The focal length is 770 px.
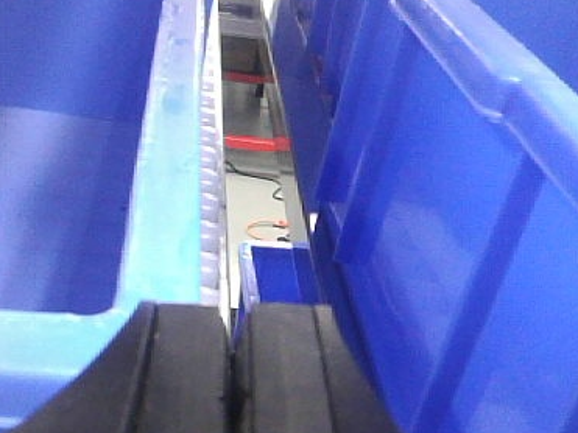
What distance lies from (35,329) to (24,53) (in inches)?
17.17

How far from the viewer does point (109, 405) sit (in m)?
0.085

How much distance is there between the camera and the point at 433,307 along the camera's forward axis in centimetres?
31.9

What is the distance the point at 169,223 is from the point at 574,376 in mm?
120

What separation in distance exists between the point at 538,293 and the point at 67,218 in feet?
0.982

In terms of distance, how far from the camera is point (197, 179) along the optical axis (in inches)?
7.77

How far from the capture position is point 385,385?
36.4 centimetres

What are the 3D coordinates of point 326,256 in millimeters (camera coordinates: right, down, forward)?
(22, 24, 473)

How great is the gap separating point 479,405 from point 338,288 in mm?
170

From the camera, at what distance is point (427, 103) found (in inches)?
13.79

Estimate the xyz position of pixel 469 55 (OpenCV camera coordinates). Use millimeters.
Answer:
(62, -56, 271)

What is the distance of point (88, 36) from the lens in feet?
1.761

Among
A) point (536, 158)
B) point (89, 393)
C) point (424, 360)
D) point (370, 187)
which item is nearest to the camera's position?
point (89, 393)

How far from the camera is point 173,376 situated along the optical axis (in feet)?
0.310

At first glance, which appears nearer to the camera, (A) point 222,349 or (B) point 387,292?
(A) point 222,349

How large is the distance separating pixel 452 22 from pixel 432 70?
51 millimetres

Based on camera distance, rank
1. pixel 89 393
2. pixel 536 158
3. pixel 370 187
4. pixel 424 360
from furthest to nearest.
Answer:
pixel 370 187
pixel 424 360
pixel 536 158
pixel 89 393

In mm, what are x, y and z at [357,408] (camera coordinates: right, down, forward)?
(8, 22, 91)

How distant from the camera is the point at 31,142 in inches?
20.55

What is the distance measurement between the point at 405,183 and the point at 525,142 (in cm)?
13.2

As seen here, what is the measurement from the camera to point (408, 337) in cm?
34.6

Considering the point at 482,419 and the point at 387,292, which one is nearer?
the point at 482,419

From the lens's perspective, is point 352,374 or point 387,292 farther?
point 387,292
